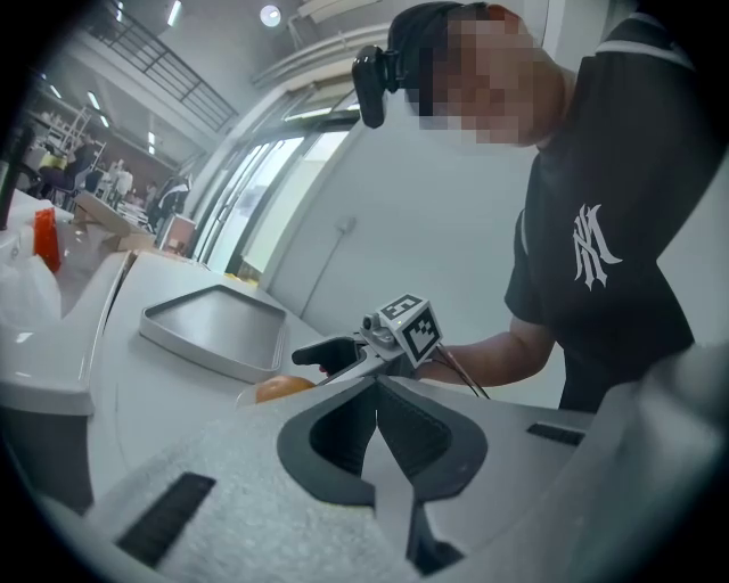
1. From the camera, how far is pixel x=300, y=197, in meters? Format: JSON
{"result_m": 1.369}
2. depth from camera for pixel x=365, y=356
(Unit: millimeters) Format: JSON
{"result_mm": 210}
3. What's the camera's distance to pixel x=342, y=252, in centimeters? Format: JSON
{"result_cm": 83.5}
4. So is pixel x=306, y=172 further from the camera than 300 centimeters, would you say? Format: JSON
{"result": false}
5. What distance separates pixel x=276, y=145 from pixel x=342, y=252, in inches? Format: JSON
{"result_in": 91.3}
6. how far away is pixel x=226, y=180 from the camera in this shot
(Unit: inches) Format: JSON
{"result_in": 72.9}
